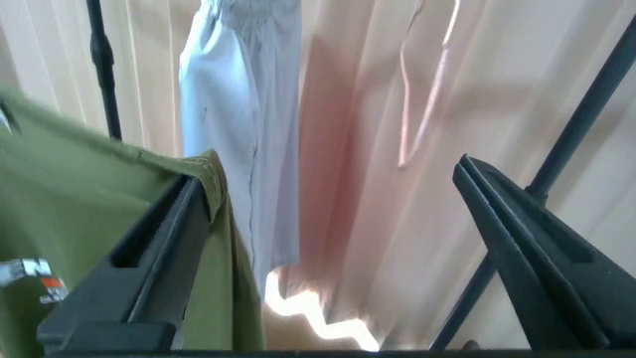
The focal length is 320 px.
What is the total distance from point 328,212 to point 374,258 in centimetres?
18.7

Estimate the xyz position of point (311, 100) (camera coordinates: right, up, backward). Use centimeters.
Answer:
(-1.8, 19.0, -76.9)

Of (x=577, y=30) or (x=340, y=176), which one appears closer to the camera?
(x=577, y=30)

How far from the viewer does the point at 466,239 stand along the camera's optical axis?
2.585 feet

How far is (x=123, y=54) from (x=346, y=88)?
2.024 feet

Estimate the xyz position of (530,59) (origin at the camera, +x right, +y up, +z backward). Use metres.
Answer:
(0.385, 0.222, -0.582)

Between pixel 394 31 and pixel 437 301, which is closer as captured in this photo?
pixel 394 31

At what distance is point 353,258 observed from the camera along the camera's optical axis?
0.956 metres

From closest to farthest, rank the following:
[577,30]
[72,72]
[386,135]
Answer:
[577,30] → [386,135] → [72,72]

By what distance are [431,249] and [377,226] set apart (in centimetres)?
15.2

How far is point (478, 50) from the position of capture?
60.3cm

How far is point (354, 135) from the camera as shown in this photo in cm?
77.3

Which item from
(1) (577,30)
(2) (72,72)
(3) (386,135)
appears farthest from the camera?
(2) (72,72)

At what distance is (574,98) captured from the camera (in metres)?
0.579

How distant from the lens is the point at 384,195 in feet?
2.688

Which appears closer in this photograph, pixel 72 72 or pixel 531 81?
pixel 531 81

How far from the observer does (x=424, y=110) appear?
0.688m

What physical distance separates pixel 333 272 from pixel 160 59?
80.0 cm

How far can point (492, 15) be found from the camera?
1.872 feet

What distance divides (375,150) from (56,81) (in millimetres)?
1060

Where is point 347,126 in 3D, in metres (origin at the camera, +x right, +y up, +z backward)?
(0.067, 0.127, -0.768)

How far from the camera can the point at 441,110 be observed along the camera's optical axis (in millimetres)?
675

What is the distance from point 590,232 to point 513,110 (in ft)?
1.048
